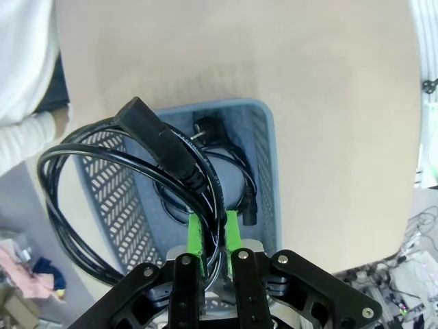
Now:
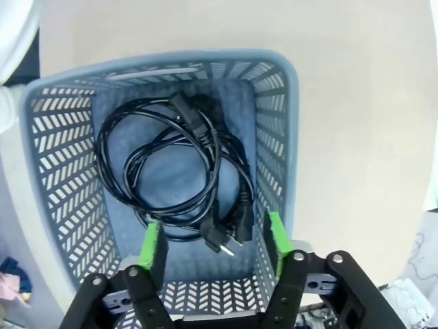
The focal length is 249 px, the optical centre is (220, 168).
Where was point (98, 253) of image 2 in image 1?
[139, 244]
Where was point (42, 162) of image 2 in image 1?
[93, 182]
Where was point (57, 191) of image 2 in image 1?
[106, 202]
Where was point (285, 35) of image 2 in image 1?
[272, 57]
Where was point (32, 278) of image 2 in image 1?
[66, 275]
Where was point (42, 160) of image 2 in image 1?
[93, 181]
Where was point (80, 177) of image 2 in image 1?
[121, 188]
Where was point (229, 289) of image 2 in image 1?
hidden
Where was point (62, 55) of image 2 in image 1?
[89, 89]
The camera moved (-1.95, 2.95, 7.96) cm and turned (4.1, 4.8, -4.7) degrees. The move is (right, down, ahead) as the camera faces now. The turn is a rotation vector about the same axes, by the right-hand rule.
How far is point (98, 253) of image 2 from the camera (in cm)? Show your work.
Match in image 1: (139, 244)
Lens distortion: too large to triangulate
Depth ≈ 28.1 cm
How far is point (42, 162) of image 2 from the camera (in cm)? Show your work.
Match in image 1: (93, 182)
Lens distortion: too large to triangulate
Depth ≈ 18.6 cm
